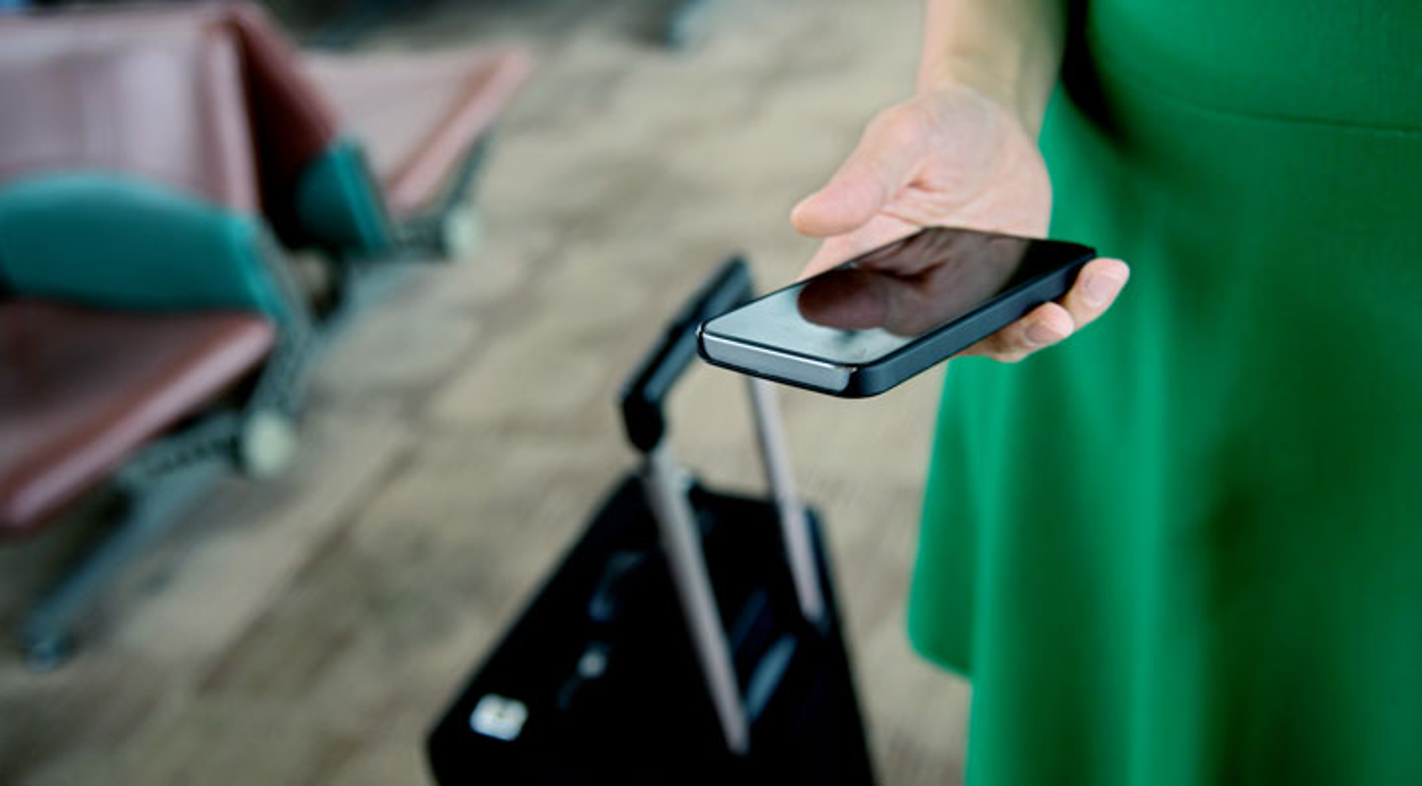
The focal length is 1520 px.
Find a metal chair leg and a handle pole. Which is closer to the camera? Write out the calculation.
Metal chair leg: pixel (109, 561), depth ≈ 211.2 cm
Handle pole: pixel (698, 595), depth ≈ 119.5 cm
Comparison: 119.5 < 211.2
Closer to the camera: handle pole
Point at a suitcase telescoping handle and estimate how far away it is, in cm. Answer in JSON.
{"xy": [678, 504], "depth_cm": 116.1}
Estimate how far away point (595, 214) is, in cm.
288.3
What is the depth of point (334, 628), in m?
1.97
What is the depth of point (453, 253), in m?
2.81
